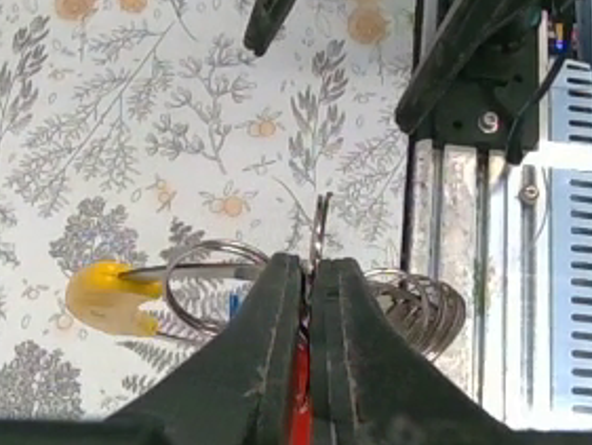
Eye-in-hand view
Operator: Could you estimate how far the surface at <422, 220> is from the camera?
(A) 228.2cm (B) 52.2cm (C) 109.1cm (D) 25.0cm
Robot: (B)
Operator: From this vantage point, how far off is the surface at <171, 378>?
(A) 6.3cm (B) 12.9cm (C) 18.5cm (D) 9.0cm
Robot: (D)
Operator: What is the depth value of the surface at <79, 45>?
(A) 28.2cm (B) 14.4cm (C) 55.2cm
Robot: (C)
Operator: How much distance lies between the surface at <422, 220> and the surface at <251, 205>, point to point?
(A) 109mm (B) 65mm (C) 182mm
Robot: (A)
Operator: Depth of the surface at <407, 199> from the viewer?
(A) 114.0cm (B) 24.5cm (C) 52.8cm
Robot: (C)
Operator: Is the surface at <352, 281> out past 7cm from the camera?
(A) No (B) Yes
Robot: (B)
